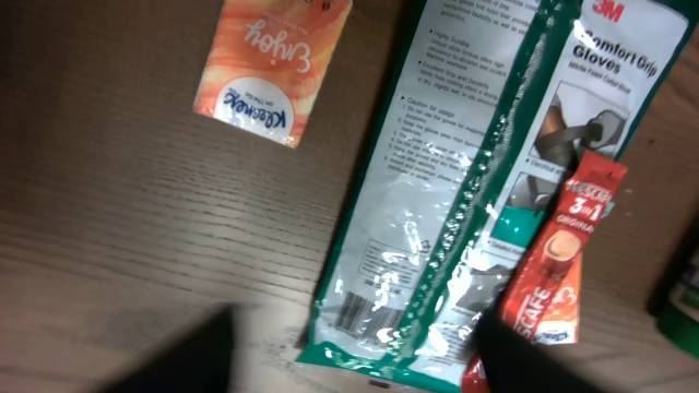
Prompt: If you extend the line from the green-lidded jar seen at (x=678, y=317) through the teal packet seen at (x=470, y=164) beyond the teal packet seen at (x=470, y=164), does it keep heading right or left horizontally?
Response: left

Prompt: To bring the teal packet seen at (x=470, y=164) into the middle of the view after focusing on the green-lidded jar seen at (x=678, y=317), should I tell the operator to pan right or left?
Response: left

